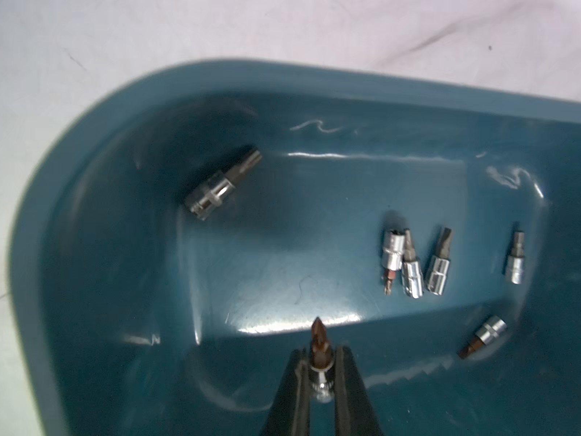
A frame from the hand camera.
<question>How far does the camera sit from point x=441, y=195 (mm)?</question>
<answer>That's 133 millimeters.</answer>
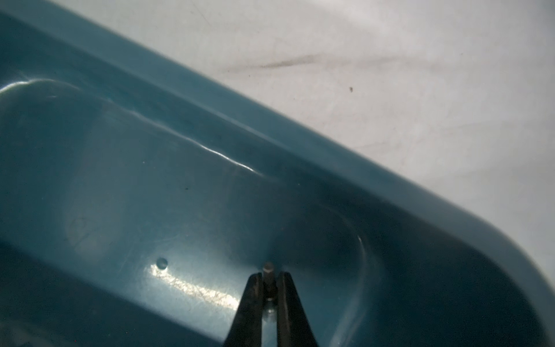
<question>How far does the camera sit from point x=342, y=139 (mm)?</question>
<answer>That's 103 millimeters.</answer>
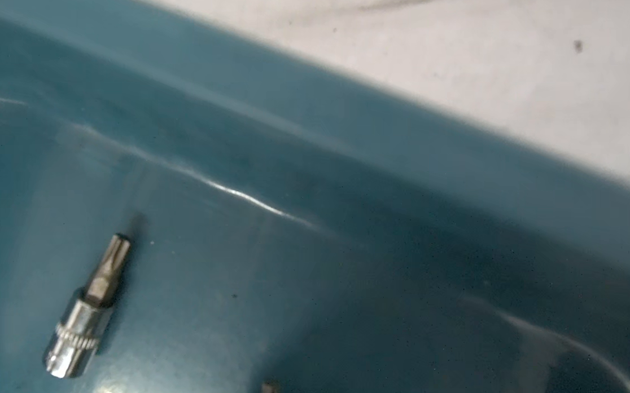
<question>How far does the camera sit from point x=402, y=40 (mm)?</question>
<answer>That's 95 millimeters.</answer>
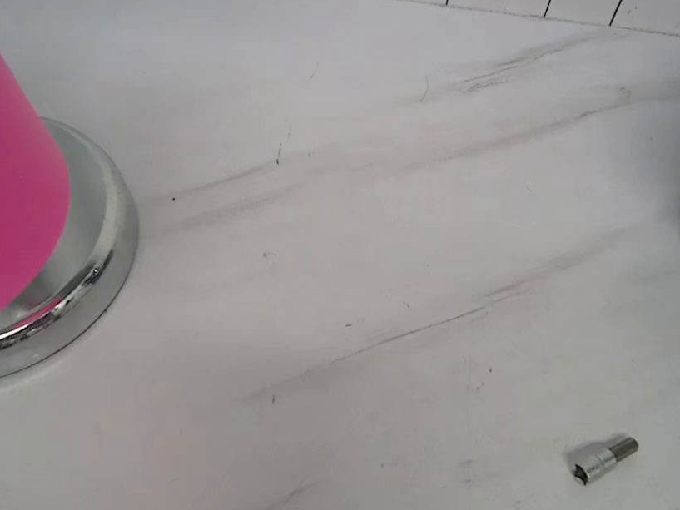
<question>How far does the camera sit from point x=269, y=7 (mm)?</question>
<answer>That's 419 millimeters.</answer>
